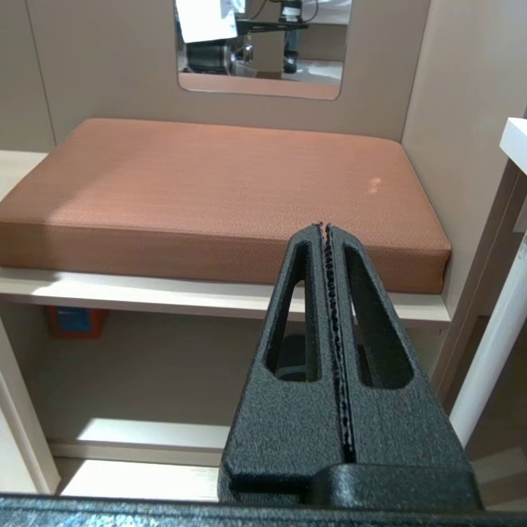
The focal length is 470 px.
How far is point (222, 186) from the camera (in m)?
0.78
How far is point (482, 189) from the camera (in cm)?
60.4
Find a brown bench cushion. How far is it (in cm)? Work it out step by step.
Location: (173, 200)
Opposite edges: (13, 189), (435, 217)
Size in pixels = sqrt((435 - 13)**2 + (217 - 189)**2) = 423 px
True size ~ 66.3 cm
Distance = focal length * true size / size in pixels = 470 * 66.3 / 423 = 73.7 cm
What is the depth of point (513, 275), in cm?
56.1
